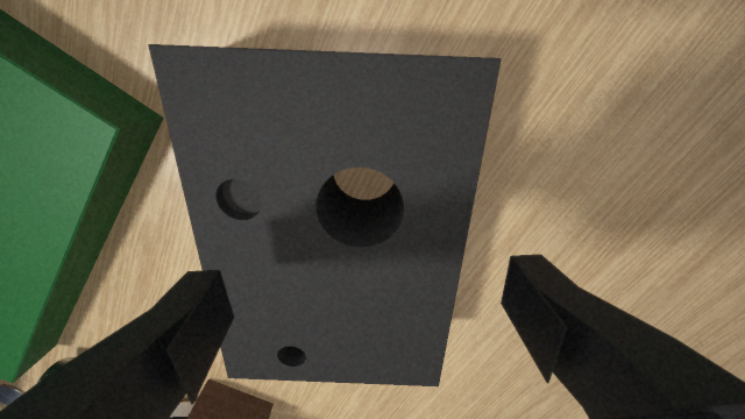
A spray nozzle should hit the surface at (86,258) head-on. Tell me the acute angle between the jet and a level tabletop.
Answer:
approximately 0 deg
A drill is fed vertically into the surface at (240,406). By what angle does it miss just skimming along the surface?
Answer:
approximately 0 deg
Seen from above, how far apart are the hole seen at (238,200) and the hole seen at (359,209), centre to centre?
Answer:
approximately 4 cm
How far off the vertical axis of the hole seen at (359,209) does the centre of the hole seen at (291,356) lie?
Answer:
approximately 8 cm
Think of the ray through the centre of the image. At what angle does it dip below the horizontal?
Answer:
approximately 65 deg
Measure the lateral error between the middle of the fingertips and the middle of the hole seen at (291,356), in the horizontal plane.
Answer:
approximately 7 cm
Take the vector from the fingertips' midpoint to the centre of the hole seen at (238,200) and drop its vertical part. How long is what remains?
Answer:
approximately 5 cm
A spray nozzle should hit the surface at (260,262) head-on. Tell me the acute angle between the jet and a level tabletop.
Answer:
approximately 90 deg
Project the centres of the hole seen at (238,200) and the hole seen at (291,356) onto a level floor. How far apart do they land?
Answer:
approximately 8 cm
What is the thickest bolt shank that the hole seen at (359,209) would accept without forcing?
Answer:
approximately 3 cm
